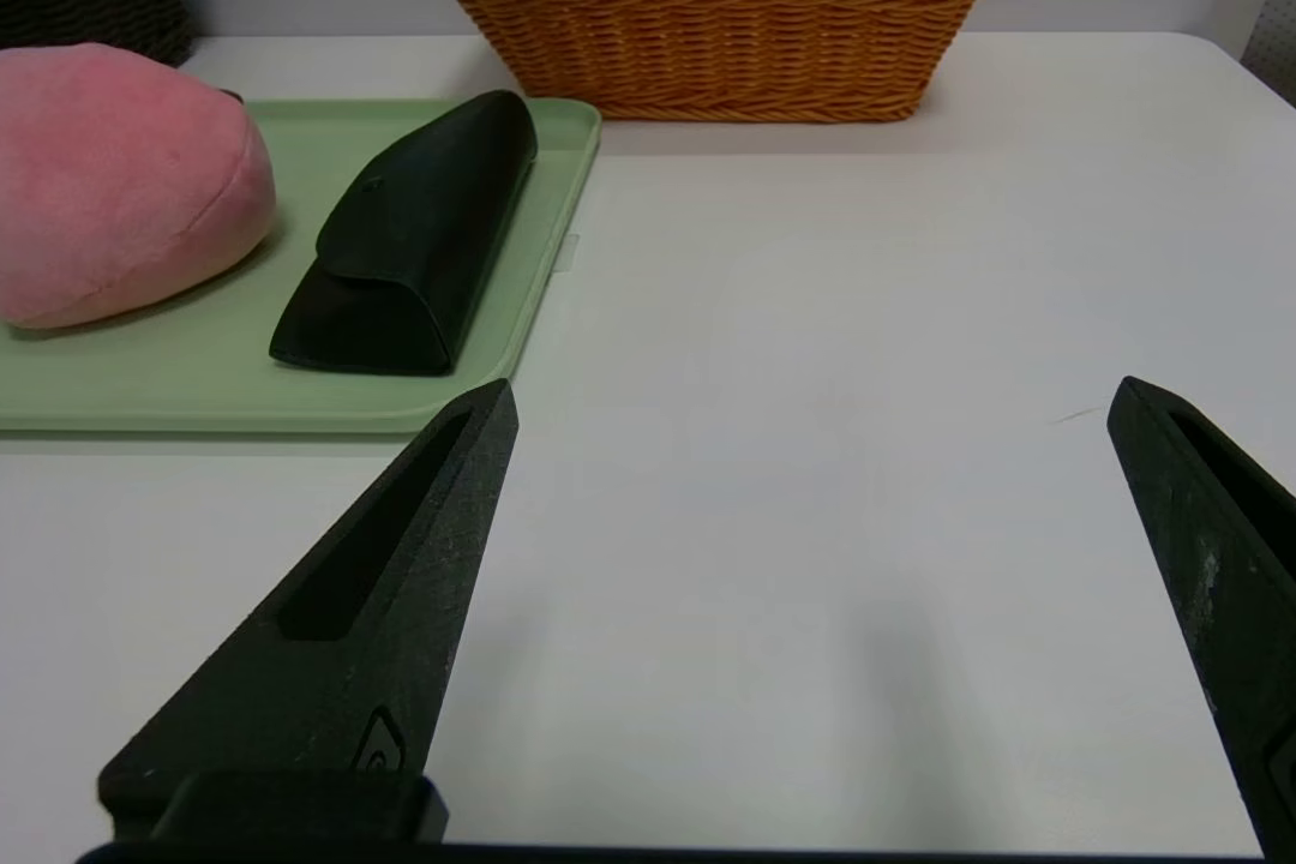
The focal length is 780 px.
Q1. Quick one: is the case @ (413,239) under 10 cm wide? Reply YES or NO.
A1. YES.

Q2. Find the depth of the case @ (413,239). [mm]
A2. 282 mm.

